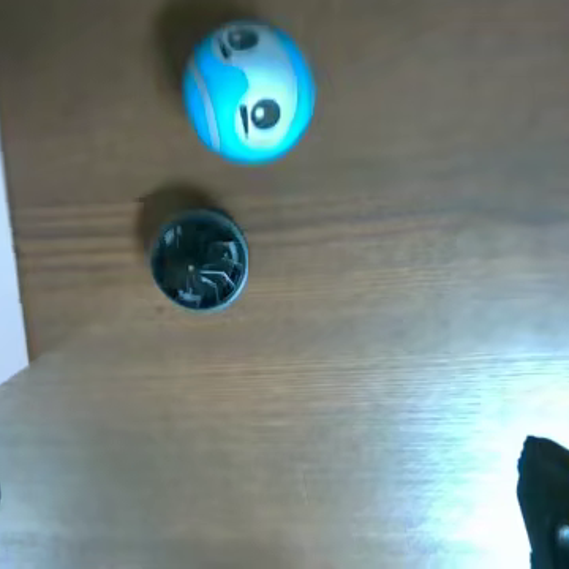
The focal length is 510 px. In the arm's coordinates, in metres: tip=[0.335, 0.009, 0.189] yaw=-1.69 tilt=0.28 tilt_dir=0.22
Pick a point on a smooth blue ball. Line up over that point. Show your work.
Smooth blue ball: at (245, 84)
Where the gripper would land: (279, 288)
Offset right in the image ~ -0.012 m
Offset up in the image ~ 0.095 m
Image right, in the arm's axes = (cos(yaw), sin(yaw)) = (cos(-1.69), sin(-1.69)) = (-0.119, -0.993)
Image up, in the arm's axes = (-sin(yaw), cos(yaw)) = (0.993, -0.119)
Move = offset right * image right + offset up * image up = -0.012 * (-0.119, -0.993) + 0.095 * (0.993, -0.119) = (0.096, 0.001) m
Goal = tip + move = (0.335, 0.009) + (0.096, 0.001) = (0.431, 0.010) m
Length of the move = sqrt(0.096**2 + 0.001**2) = 0.096 m
Lined up already (within 0.02 m)? 0.096 >= 0.02, so no
